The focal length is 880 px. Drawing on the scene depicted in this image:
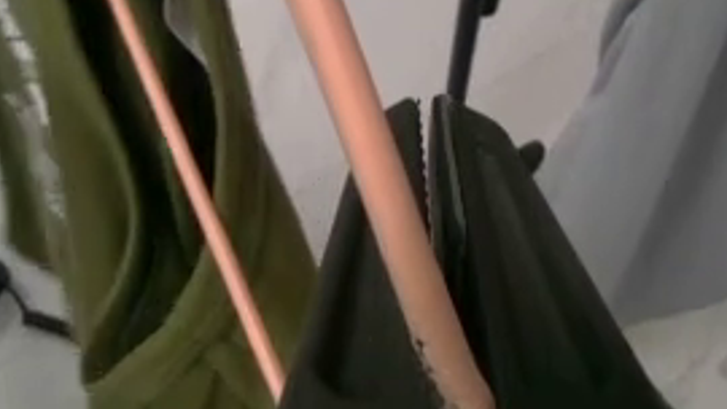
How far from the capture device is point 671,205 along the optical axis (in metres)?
0.590

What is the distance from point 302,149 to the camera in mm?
1341

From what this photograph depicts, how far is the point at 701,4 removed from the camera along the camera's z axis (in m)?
0.431

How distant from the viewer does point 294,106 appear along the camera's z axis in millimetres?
1379

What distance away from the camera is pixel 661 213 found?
0.596 m

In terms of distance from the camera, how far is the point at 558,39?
4.778ft

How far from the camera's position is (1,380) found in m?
1.148

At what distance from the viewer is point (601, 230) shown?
23.82 inches

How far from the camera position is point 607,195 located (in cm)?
57.4
